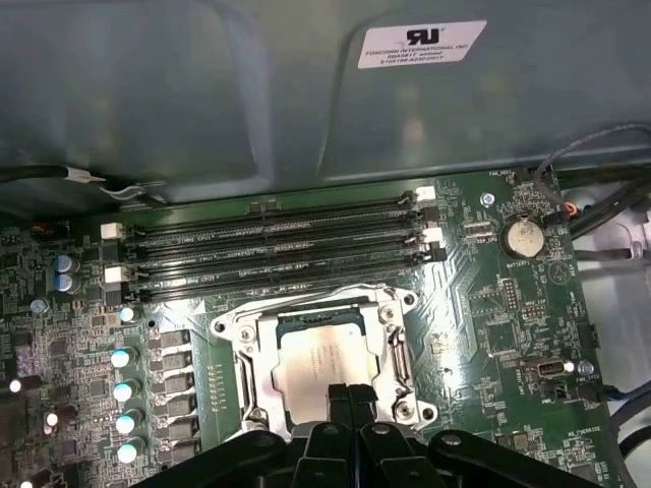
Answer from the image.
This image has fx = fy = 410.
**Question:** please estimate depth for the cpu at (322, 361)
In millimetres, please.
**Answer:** 189 millimetres

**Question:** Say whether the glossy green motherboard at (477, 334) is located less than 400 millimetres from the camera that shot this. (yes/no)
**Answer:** yes

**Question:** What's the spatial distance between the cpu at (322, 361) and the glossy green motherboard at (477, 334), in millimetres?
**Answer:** 81 millimetres

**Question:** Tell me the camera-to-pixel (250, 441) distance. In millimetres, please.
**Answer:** 106 millimetres

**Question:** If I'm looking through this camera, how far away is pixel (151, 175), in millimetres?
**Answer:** 173 millimetres

